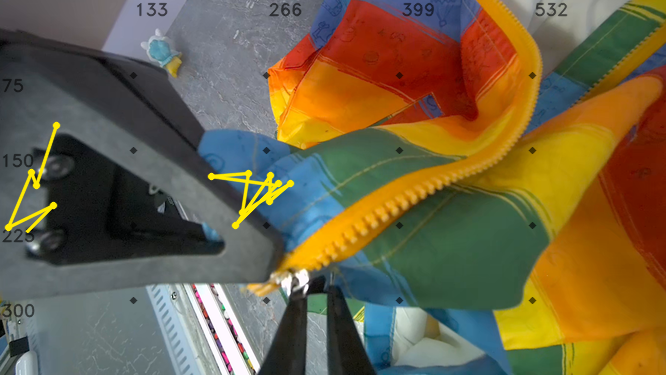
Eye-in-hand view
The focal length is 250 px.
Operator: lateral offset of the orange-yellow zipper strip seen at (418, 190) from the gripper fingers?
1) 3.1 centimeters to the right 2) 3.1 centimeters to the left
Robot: 1) 3.1 centimeters to the right
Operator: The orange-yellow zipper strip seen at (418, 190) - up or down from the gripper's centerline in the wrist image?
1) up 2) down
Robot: 1) up
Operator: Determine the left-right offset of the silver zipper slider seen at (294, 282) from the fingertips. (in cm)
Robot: 0.5 centimeters to the left.
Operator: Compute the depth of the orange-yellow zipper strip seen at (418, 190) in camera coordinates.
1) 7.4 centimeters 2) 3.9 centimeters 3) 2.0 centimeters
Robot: 1) 7.4 centimeters
